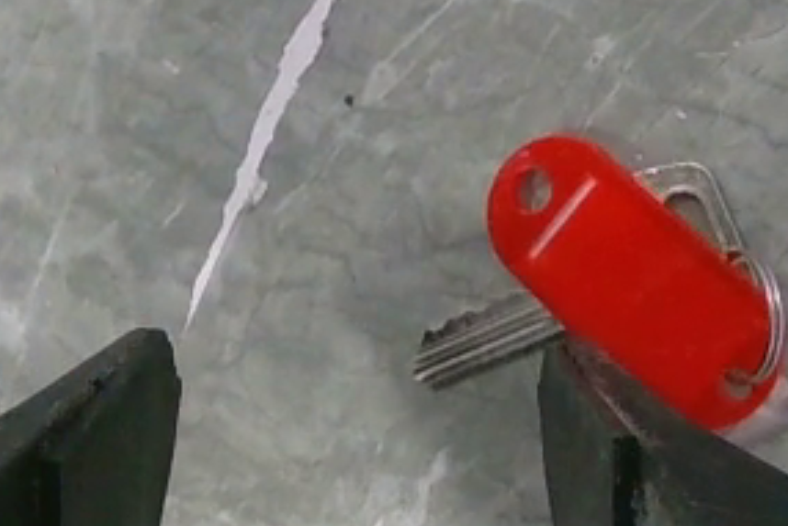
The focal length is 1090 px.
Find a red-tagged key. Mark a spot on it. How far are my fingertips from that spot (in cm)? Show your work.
Where the fingertips would meet: pixel (375, 346), depth ≈ 14.9 cm
Red-tagged key: pixel (640, 282), depth ≈ 14.5 cm
Forward = object depth - fingertip depth = 14.5 - 14.9 = -0.4 cm
Right of the fingertips ≈ 3.6 cm
Down from the fingertips ≈ -0.9 cm
Distance = sqrt(forward^2 + right^2 + down^2) = sqrt((-0.4)^2 + 3.6^2 + (-0.9)^2) = 3.7 cm
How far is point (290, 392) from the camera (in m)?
0.179
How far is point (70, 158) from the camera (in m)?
0.205
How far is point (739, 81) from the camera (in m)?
0.147
